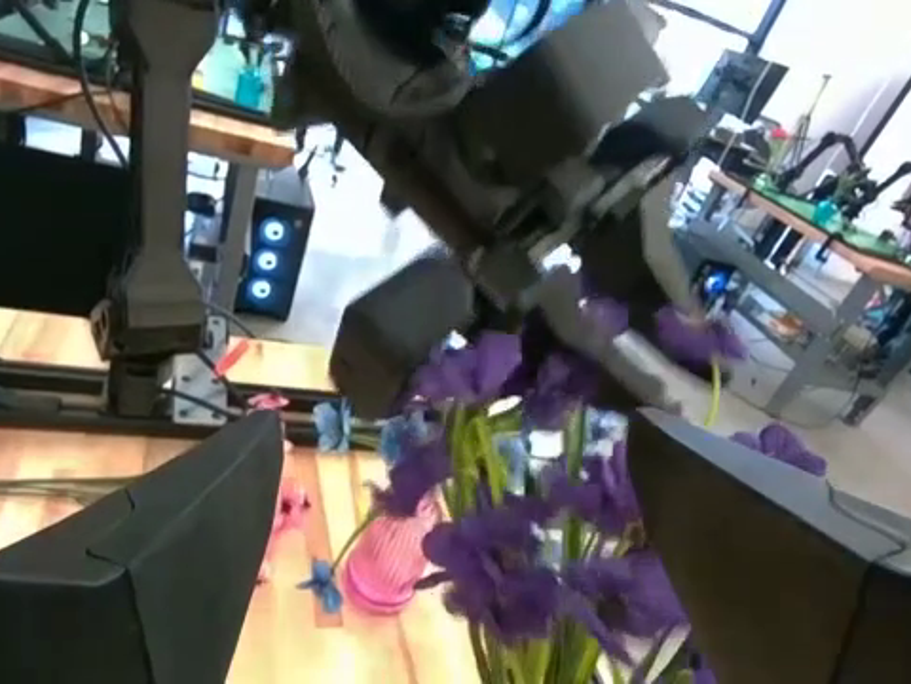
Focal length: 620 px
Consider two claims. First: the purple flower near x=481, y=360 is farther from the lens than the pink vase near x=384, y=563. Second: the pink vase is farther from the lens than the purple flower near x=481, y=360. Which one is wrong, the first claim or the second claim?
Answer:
the first claim
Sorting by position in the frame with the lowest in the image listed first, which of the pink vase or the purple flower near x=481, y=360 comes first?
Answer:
the pink vase
